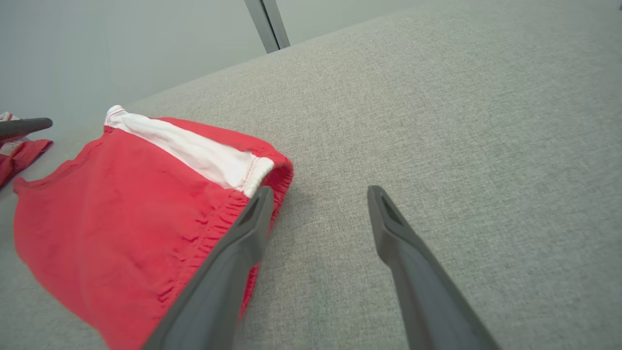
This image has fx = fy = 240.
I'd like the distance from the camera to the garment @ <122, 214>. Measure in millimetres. Maybe 191 mm.
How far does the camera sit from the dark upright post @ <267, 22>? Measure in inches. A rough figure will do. Approximately 26 in.
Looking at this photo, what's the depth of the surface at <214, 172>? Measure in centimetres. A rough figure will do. Estimated at 18 cm.
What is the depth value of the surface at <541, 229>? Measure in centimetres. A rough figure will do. Approximately 12 cm.
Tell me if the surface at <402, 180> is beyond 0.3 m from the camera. no
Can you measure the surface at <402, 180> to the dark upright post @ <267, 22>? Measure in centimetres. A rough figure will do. Somewhere around 67 cm.
